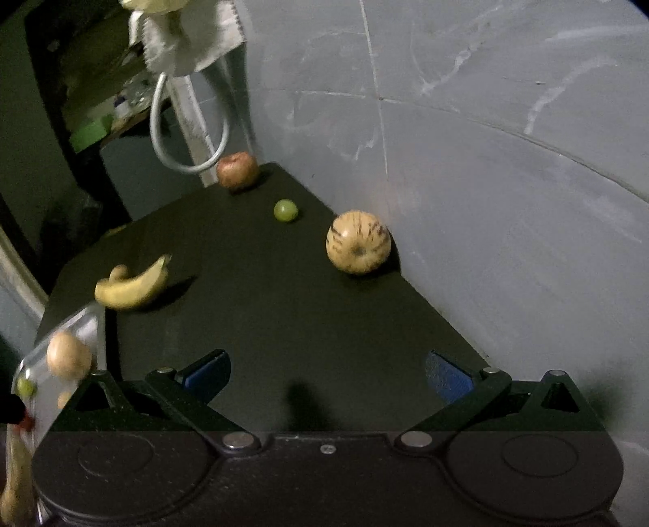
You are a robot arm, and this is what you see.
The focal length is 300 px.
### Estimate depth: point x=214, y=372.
4.6 in.

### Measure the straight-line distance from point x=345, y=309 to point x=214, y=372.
5.5 in.

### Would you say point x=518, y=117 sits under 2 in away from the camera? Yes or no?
No.

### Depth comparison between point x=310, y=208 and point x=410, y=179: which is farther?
Point x=310, y=208.

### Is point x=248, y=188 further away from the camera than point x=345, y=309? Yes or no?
Yes.

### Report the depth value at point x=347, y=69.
7.5 in.

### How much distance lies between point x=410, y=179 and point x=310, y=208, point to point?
7.6 in.

